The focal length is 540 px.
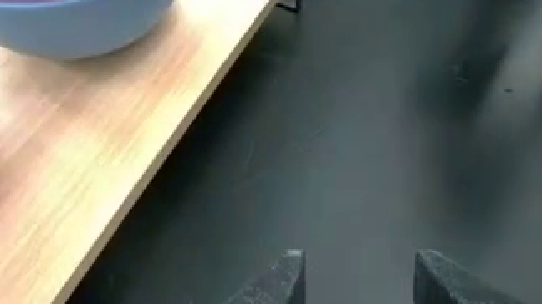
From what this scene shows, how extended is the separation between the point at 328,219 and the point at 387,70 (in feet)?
0.418

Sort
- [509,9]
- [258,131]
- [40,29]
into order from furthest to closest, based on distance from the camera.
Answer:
[509,9] → [258,131] → [40,29]

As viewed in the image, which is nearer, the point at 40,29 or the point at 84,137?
the point at 40,29

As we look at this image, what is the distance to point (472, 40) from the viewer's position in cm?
40.3

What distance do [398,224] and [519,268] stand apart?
74mm

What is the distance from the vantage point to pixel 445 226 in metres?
0.316

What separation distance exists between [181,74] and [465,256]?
196mm

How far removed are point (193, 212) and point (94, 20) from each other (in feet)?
0.386

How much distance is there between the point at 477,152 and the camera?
1.135 ft

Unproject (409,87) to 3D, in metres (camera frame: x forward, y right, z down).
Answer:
(0.375, 0.097, -0.045)

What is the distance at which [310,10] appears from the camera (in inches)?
16.37

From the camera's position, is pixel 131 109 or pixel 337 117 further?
pixel 337 117

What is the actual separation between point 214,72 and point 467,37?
7.98 inches

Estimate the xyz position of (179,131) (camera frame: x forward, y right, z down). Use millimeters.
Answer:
(304, -50, -11)

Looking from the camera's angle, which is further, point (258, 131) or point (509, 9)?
point (509, 9)

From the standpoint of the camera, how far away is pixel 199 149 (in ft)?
1.129

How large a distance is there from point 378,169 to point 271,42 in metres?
0.127

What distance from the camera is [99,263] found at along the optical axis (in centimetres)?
30.1

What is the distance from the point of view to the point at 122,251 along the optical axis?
305 mm

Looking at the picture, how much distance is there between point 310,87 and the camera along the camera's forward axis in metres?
0.373

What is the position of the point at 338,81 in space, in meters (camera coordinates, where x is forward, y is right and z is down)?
(0.378, 0.048, -0.049)

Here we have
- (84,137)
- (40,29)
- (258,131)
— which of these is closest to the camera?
(40,29)

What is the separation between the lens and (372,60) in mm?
389
